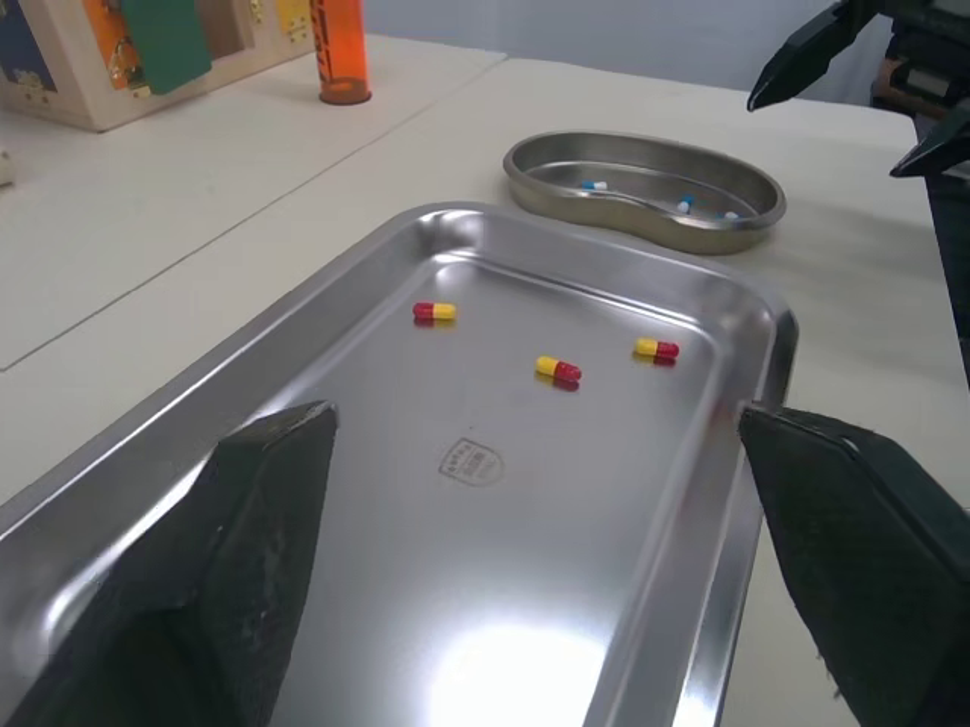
Question: If a marble started at the tray at 647,173 and rolled straight toward the left edge of the photo, would it cross the photo's centre line?
Answer: Yes

Question: If you kept only the pixel columns with index below width / 2, would the tray at 647,173 still be visible?
Answer: No

